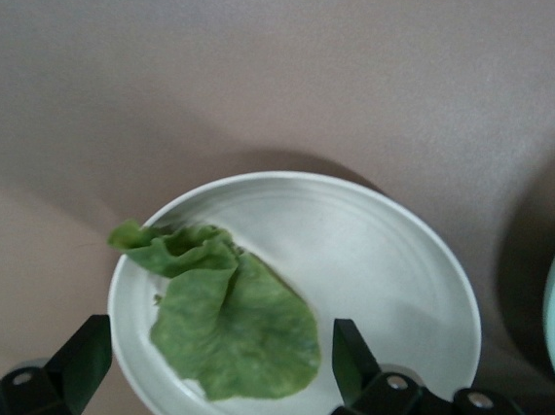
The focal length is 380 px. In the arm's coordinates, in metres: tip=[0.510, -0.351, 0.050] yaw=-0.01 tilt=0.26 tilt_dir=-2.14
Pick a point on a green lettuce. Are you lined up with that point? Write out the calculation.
Green lettuce: at (234, 317)
Spot straight below the gripper: (238, 284)
Gap right in the picture ~ -0.004 m
Gap up in the picture ~ -0.024 m
Picture right, in the arm's axes = (cos(yaw), sin(yaw)) = (cos(-0.01), sin(-0.01)) = (1.000, -0.010)
Picture up, in the arm's axes = (-sin(yaw), cos(yaw)) = (0.010, 1.000)
Move = gap right * picture right + gap up * picture up = -0.004 * (1.000, -0.010) + (-0.024) * (0.010, 1.000) = (-0.004, -0.024) m
Goal = tip + move = (0.510, -0.351) + (-0.004, -0.024) = (0.506, -0.375) m
Distance to move = sqrt((-0.004)**2 + (-0.024)**2) = 0.024 m
Lined up (within 0.02 m)? 0.024 >= 0.02, so no
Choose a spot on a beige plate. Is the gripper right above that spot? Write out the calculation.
Beige plate: at (379, 277)
Spot straight below the gripper: (238, 284)
Gap right in the picture ~ 0.076 m
Gap up in the picture ~ 0.004 m
Picture right, in the arm's axes = (cos(yaw), sin(yaw)) = (cos(-0.01), sin(-0.01)) = (1.000, -0.010)
Picture up, in the arm's axes = (-sin(yaw), cos(yaw)) = (0.010, 1.000)
Move = gap right * picture right + gap up * picture up = 0.076 * (1.000, -0.010) + 0.004 * (0.010, 1.000) = (0.076, 0.003) m
Goal = tip + move = (0.510, -0.351) + (0.076, 0.003) = (0.586, -0.348) m
Distance to move = sqrt(0.076**2 + 0.003**2) = 0.076 m
Lined up (within 0.02 m)? 0.076 >= 0.02, so no
